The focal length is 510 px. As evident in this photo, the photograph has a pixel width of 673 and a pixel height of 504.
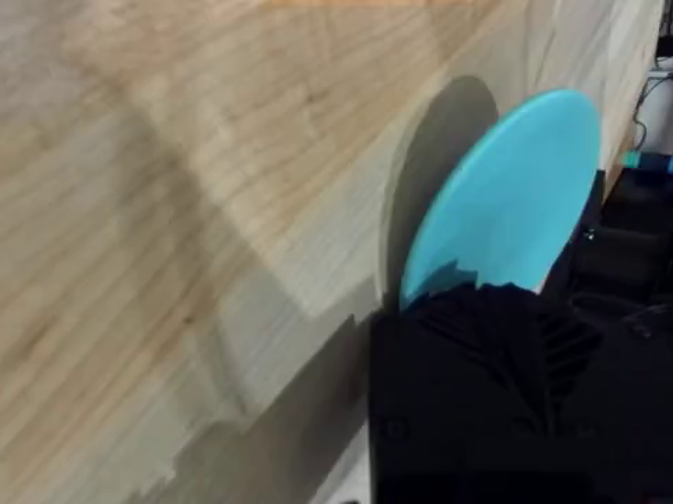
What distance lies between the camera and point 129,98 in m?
0.082

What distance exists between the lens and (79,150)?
0.255 feet

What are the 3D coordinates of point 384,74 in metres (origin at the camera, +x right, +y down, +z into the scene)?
(0.014, -0.050, 0.143)

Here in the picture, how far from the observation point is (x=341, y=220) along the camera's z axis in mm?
140

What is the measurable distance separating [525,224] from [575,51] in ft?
0.634

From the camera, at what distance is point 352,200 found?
14.3cm

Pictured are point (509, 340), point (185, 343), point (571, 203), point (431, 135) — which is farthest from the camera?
point (571, 203)

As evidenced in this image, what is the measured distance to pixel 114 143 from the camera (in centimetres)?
8.2

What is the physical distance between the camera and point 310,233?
13.0 centimetres

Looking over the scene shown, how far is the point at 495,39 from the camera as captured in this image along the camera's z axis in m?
0.207

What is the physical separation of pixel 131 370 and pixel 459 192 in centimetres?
11.4

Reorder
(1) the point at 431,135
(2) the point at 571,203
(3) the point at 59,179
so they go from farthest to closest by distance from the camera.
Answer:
(2) the point at 571,203 > (1) the point at 431,135 > (3) the point at 59,179

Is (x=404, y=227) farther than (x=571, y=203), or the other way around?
(x=571, y=203)

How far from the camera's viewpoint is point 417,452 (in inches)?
4.67

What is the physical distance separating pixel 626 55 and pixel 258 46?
0.541m

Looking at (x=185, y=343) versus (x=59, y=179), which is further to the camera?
(x=185, y=343)

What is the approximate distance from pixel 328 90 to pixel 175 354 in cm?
7.0

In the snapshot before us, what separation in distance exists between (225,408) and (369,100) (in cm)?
8.7

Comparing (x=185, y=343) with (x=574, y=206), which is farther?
(x=574, y=206)

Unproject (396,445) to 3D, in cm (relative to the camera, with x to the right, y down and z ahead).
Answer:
(1.4, 4.7, 12.2)

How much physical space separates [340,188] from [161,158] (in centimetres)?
5.6

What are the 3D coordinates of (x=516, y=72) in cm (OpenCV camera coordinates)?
(8.5, -8.5, 23.8)

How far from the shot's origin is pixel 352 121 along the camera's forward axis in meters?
0.134
